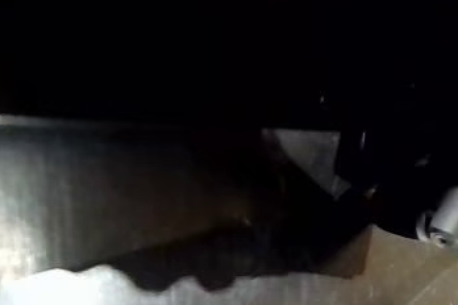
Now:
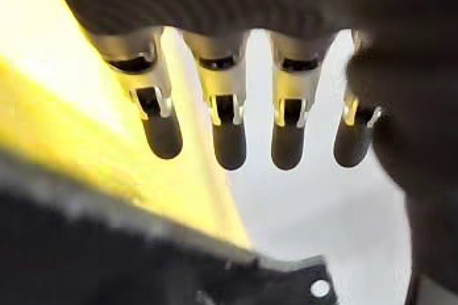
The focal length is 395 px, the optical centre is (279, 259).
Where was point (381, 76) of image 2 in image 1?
on the gripper
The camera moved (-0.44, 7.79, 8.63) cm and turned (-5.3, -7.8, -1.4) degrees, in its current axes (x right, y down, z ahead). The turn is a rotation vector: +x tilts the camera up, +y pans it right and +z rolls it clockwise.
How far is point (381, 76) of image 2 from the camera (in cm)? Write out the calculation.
Match in image 1: it moves with the camera, so can't triangulate
Depth by eye ≈ 6.2 cm
